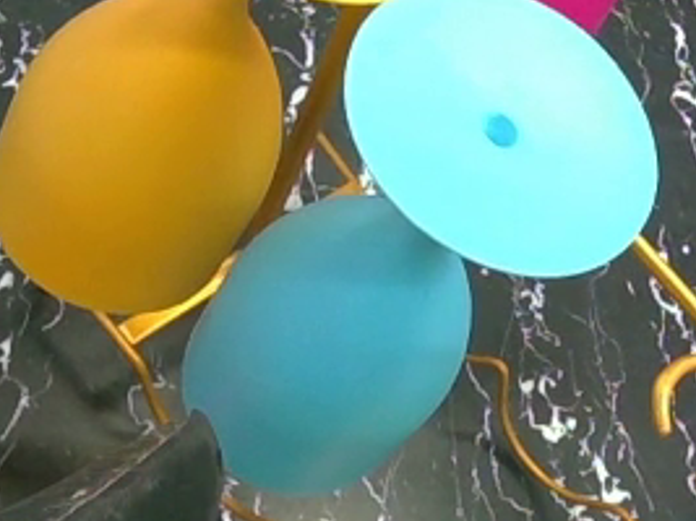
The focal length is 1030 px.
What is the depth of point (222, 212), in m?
0.307
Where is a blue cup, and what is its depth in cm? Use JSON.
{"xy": [329, 339], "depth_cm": 27.5}
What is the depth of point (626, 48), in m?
0.739
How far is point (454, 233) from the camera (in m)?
0.205
